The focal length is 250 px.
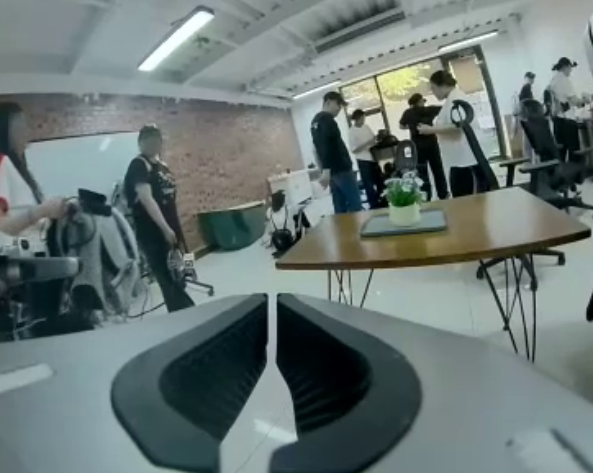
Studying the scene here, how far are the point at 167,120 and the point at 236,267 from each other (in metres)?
2.327

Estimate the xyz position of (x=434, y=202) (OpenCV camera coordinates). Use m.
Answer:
(0.694, -0.146, 1.166)

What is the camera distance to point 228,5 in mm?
1802

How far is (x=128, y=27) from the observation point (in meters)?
1.622

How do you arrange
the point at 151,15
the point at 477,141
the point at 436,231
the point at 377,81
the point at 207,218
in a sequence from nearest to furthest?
the point at 436,231 < the point at 477,141 < the point at 151,15 < the point at 207,218 < the point at 377,81

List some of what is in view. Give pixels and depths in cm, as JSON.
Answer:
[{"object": "flower", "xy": [403, 195], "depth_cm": 91.1}]

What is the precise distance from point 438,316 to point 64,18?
3839mm

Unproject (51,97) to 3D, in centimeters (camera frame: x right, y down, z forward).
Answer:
(-267.6, -134.8, 164.5)

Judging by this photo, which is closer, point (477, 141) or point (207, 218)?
point (477, 141)

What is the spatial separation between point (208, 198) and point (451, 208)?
11.347ft

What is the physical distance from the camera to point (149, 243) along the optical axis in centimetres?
159.4

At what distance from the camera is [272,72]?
12.683 feet

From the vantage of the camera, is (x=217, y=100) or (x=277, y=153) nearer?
(x=217, y=100)

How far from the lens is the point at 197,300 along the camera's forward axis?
2.379 m

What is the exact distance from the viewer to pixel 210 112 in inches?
146.40

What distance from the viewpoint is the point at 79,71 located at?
5.996 ft

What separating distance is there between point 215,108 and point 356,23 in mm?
2796

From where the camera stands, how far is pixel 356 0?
87.74 inches
